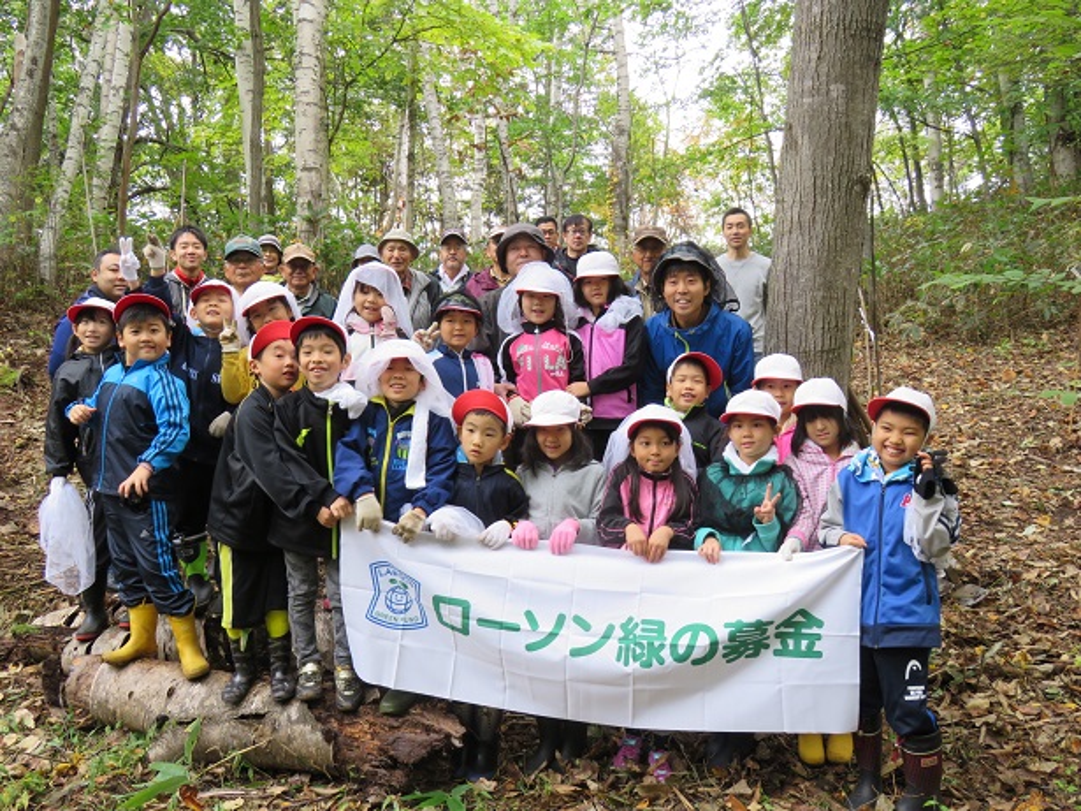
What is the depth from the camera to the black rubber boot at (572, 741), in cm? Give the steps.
Edges: (571, 721), (571, 761)
Physical size across the view ≈ 23.5 cm
Size in the image = 761 − 721 = 40 px
Focal length ≈ 740 px
Depth = focal length × physical size ÷ size in the image = 740 × 23.5 ÷ 40 = 434.8 cm
